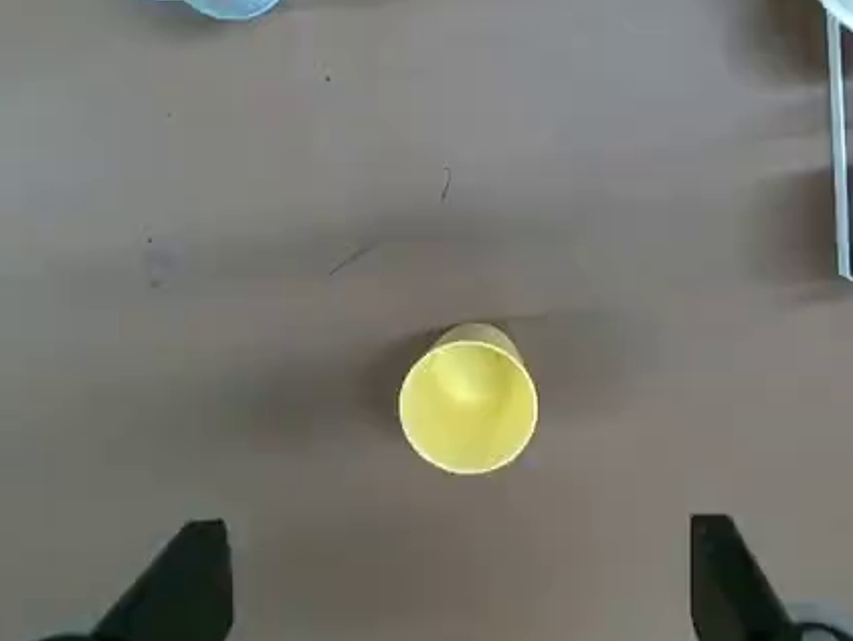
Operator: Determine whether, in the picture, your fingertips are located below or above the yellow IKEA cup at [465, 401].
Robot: In the picture, the fingertips are below the yellow IKEA cup at [465, 401].
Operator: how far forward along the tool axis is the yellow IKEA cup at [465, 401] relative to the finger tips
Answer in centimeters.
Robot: 31.6 cm along the approach axis.
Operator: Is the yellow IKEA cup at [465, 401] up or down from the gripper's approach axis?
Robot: Shift down.
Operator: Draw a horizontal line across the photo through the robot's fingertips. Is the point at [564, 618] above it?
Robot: No.
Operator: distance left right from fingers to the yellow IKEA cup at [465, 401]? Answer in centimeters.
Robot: 2.0 cm left, roughly.
